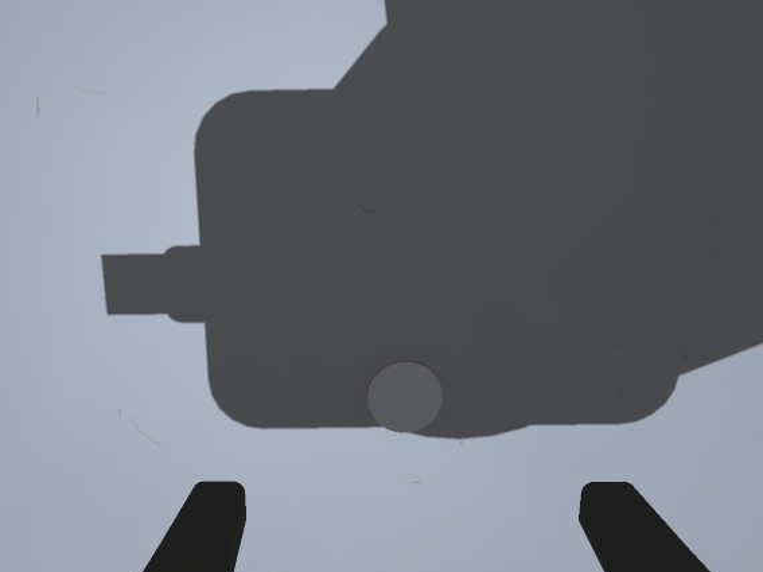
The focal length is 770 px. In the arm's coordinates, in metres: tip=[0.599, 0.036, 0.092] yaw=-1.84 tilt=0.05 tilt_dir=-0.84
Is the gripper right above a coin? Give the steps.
Coin: pixel (404, 396)
Spot straight below the gripper: (375, 328)
Gap right in the image: about 0.009 m
Gap up in the image: about -0.022 m
Image right, in the arm's axes = (cos(yaw), sin(yaw)) = (cos(-1.84), sin(-1.84)) = (-0.266, -0.964)
Image up, in the arm's axes = (-sin(yaw), cos(yaw)) = (0.964, -0.266)
Move = gap right * image right + gap up * image up = 0.009 * (-0.266, -0.964) + (-0.022) * (0.964, -0.266) = (-0.024, -0.003) m
Target = tip + move = (0.599, 0.036) + (-0.024, -0.003) = (0.575, 0.033) m
Length of the move = sqrt((-0.024)^2 + (-0.003)^2) = 0.024 m
Lined up (within 0.02 m)? 0.024 >= 0.02, so no
